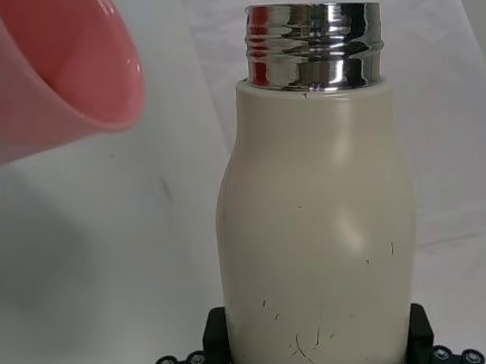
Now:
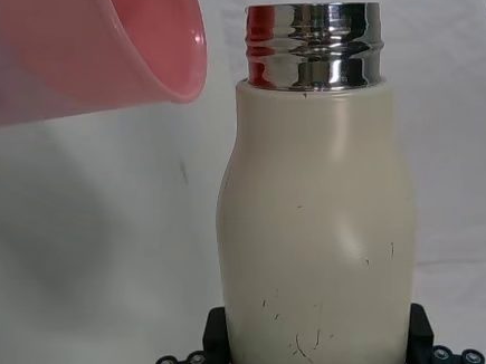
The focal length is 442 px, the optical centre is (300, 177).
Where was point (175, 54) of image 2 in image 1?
[113, 84]
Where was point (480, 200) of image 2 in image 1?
[470, 176]
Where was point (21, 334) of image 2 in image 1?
out of view
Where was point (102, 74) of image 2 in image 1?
[29, 117]
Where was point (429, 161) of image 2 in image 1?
[414, 144]
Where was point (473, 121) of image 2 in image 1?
[452, 98]
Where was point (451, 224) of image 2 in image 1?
[445, 204]
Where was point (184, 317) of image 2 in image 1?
[182, 330]
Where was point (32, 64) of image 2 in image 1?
out of view
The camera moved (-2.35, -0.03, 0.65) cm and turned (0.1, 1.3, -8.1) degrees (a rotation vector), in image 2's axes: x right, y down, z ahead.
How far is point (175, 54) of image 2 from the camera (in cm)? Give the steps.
In image 1: (113, 84)
Lens distortion: small
With the camera's turn undone = (113, 84) rotated by (-0.1, -1.3, 8.1) degrees = (116, 58)
Disparity in x = 116 - 175 = -59 px
Pixels from centre = 116 - 300 = -184 px
Depth = (focal length × move right - pixels from centre × move ahead) / disparity = (442 × (-2.35) - (-184) × 0.65) / (-59) = (-1038.7 - (-119.6)) / (-59) = -919.1 / (-59) = 15.6 cm
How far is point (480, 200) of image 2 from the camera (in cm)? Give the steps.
In image 1: (470, 176)
Lens distortion: small
With the camera's turn undone = (470, 176) rotated by (-0.1, -1.3, 8.1) degrees = (457, 200)
Disparity in x = 457 - 480 = -23 px
Pixels from centre = 457 - 300 = 157 px
Depth = (focal length × move right - pixels from centre × move ahead) / disparity = (442 × (-2.35) - 157 × 0.65) / (-23) = (-1038.7 - 102.05) / (-23) = -1140.75 / (-23) = 49.6 cm
